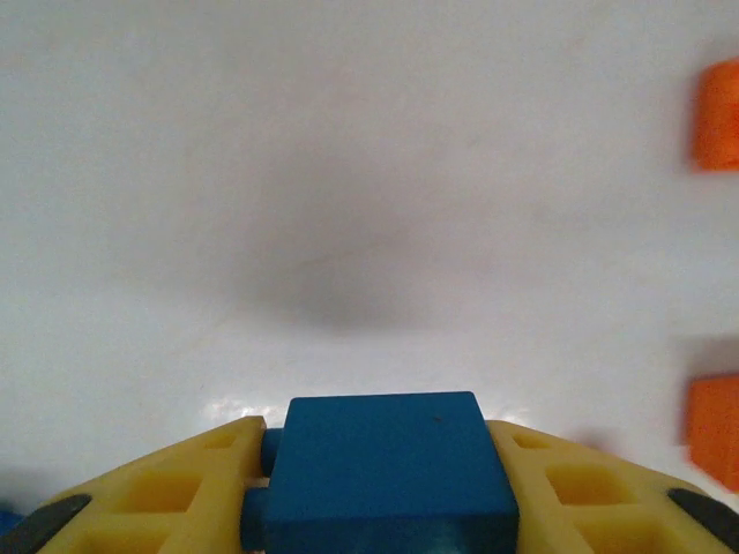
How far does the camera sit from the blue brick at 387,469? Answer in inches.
2.9 in
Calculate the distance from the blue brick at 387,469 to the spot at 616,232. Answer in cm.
11.7 cm
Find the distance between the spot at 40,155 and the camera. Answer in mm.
122 mm
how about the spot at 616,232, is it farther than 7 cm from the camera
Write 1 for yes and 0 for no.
1
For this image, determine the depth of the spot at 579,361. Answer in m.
0.155 m
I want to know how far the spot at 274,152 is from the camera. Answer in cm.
13.0 cm
